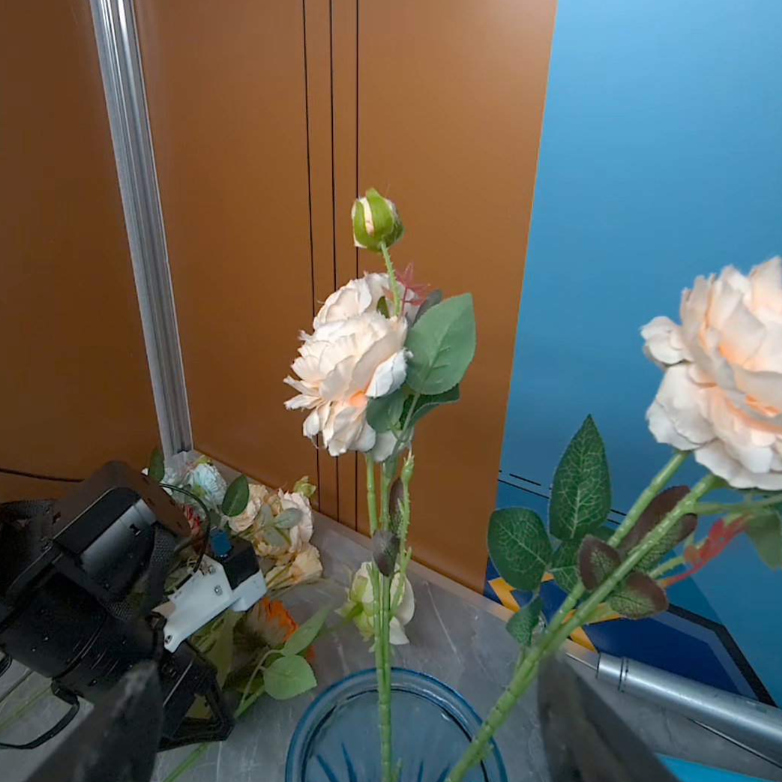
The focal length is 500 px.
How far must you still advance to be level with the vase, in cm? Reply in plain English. About 9.1 centimetres, forward only.
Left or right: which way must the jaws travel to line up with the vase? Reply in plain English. Easy: left.
